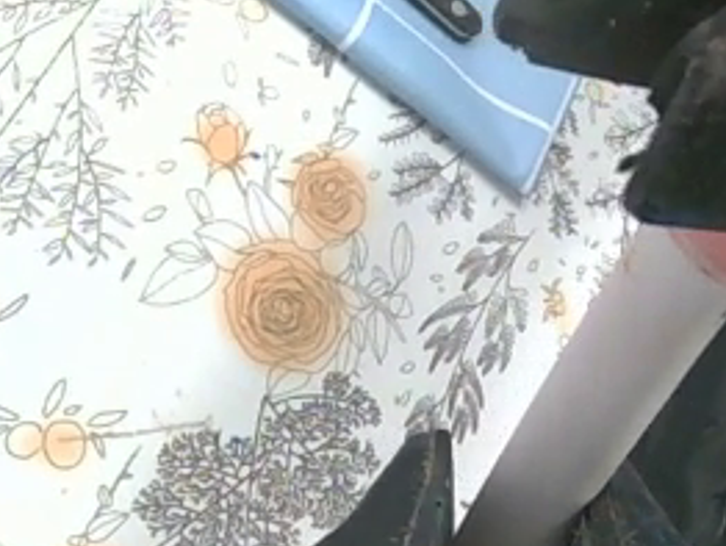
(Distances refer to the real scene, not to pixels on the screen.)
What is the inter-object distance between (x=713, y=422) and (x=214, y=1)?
0.818 ft

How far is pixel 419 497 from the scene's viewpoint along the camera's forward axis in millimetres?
115

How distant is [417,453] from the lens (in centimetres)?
13.6

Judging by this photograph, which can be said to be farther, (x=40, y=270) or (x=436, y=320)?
(x=436, y=320)

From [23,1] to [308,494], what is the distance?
162 mm

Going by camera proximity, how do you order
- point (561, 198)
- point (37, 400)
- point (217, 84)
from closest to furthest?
point (37, 400) → point (217, 84) → point (561, 198)

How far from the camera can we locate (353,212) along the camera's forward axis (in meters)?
0.363

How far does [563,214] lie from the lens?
0.413m

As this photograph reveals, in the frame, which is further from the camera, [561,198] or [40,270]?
[561,198]

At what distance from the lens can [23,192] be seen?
0.310 meters

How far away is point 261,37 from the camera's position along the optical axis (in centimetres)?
36.2

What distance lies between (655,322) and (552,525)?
0.100 feet

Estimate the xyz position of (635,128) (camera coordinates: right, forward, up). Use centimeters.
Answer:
(11.4, 44.7, 6.0)

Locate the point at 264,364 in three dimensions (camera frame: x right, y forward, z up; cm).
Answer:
(-2.8, 33.3, -2.8)

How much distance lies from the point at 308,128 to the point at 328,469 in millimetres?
110

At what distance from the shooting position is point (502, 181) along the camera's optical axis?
1.312 ft

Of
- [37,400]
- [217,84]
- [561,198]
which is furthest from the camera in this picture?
[561,198]

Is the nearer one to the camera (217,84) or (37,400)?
(37,400)

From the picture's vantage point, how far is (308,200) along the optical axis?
1.166 feet

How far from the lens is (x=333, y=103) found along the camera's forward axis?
370 millimetres

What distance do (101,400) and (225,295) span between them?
0.049m

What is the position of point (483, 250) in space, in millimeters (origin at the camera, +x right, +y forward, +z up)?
(44, 387, 8)

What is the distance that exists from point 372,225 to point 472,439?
79 mm
